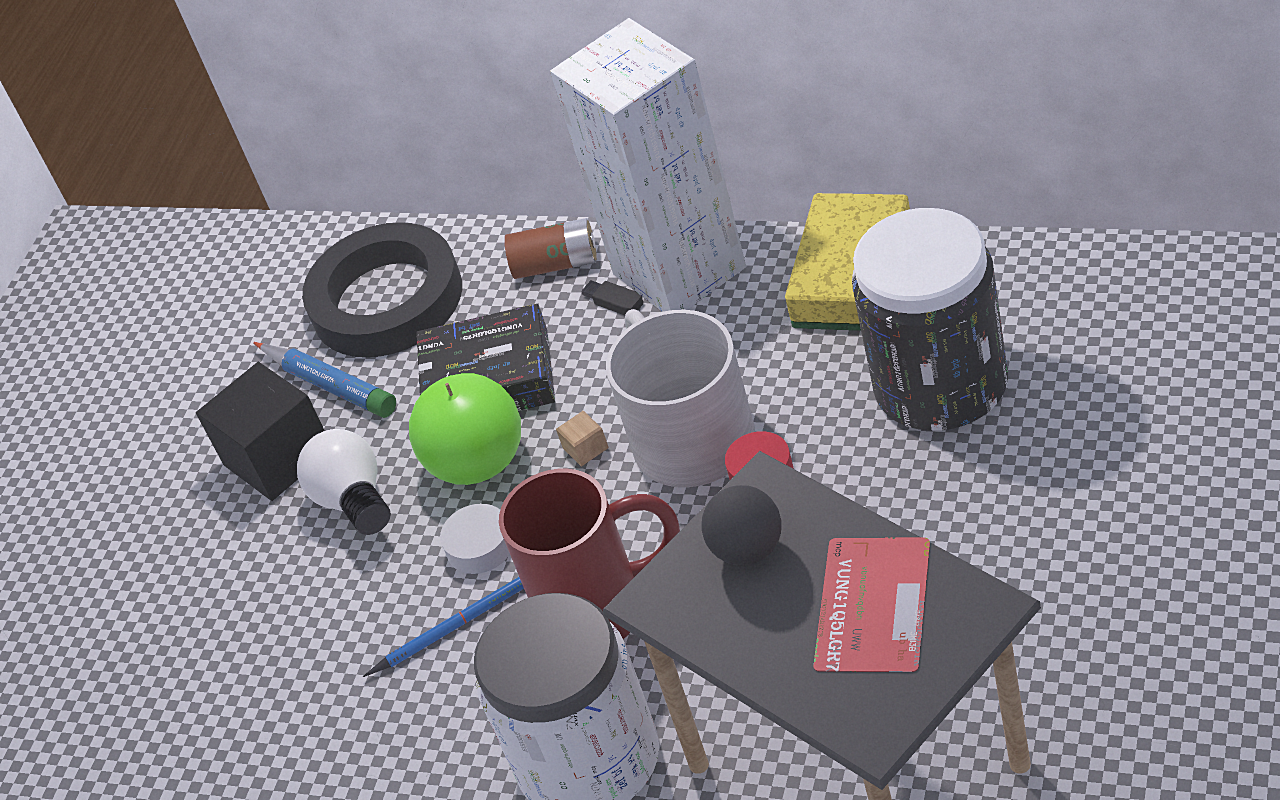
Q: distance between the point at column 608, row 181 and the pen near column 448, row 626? 1 ft
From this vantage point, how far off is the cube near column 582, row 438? 5 ft
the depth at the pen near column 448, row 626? 5 ft
